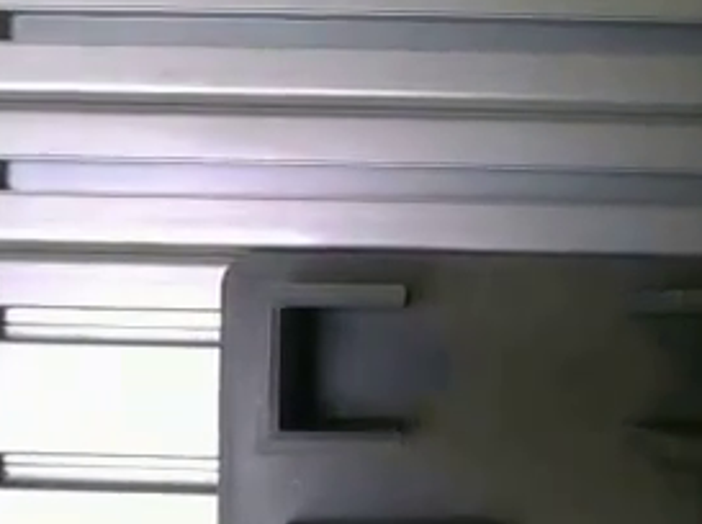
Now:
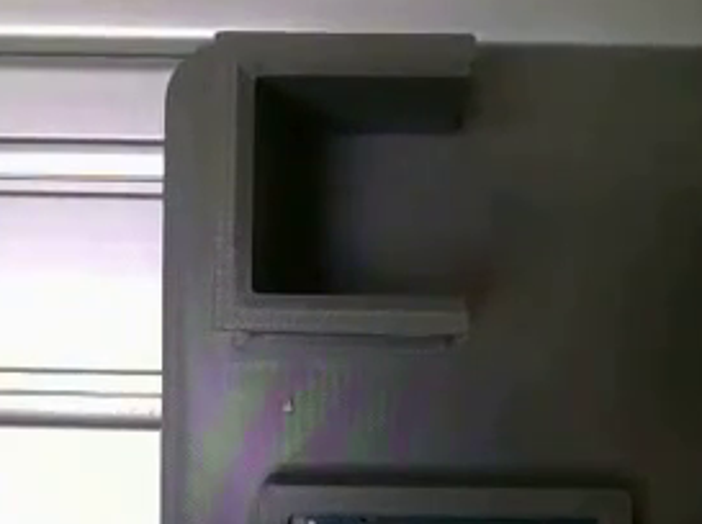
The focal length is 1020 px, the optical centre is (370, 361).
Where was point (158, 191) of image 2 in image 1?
[216, 340]
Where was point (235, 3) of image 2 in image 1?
[264, 220]
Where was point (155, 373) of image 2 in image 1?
[214, 458]
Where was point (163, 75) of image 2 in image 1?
[219, 269]
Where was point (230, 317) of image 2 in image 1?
[265, 443]
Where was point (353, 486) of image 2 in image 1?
out of view
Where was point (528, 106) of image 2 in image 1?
[449, 292]
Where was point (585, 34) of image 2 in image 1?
[486, 243]
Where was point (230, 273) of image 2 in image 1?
[265, 418]
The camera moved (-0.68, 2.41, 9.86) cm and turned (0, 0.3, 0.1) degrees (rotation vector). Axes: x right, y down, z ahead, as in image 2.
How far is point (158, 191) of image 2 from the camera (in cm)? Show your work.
Match in image 1: (216, 340)
Lens distortion: small
Without the rotation = (216, 340) rotated by (0, -0.3, -0.1) degrees = (210, 340)
Disparity in y = 340 − 191 = 149 px
Pixels from centre = 340 − 361 = -21 px
Depth = (focal length × move down − pixels from centre × move ahead) ÷ disparity = (1020 × 2.41 − (-21) × 9.86) ÷ 149 = (2458.2 − (-207.06)) ÷ 149 = 2665.26 ÷ 149 = 17.9 cm
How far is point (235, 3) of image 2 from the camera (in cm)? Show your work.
Match in image 1: (264, 220)
Lens distortion: small
Without the rotation = (264, 220) rotated by (0, -0.3, -0.1) degrees = (258, 220)
Disparity in y = 220 − 3 = 217 px
Pixels from centre = 220 − 361 = -141 px
Depth = (focal length × move down − pixels from centre × move ahead) ÷ disparity = (1020 × 2.41 − (-141) × 9.86) ÷ 217 = (2458.2 − (-1390.26)) ÷ 217 = 3848.46 ÷ 217 = 17.7 cm
